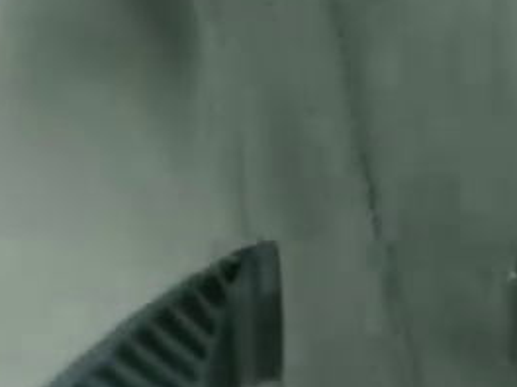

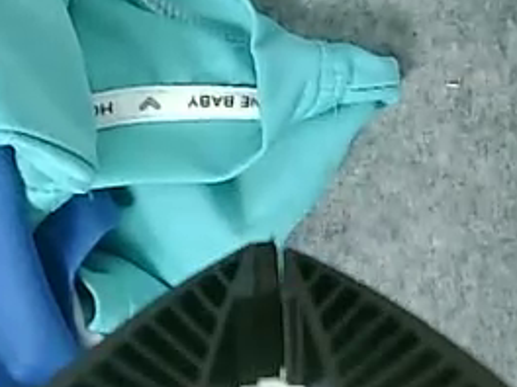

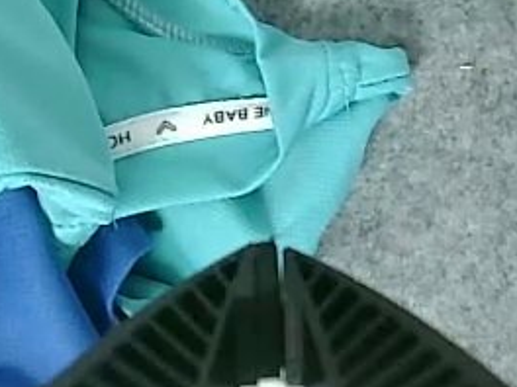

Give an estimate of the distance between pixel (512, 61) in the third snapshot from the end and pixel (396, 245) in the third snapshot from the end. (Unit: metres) 0.034
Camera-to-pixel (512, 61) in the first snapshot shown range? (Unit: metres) 0.127
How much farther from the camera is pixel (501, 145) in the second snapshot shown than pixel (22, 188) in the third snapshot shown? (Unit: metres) 0.043
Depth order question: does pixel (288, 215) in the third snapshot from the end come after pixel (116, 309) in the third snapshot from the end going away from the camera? no
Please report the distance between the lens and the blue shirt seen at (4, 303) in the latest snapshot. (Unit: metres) 0.218
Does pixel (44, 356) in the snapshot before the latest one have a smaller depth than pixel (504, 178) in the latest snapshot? yes
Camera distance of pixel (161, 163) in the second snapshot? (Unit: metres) 0.231
